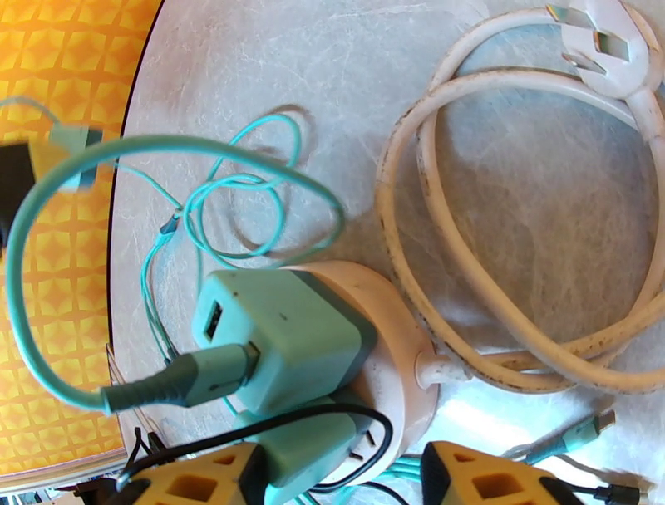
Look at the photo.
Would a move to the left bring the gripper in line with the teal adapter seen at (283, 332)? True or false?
true
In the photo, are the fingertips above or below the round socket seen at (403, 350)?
below
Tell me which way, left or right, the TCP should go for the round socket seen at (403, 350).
right
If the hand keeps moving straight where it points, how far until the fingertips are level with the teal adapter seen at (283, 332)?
about 17 mm
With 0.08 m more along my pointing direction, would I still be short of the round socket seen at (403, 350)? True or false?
false
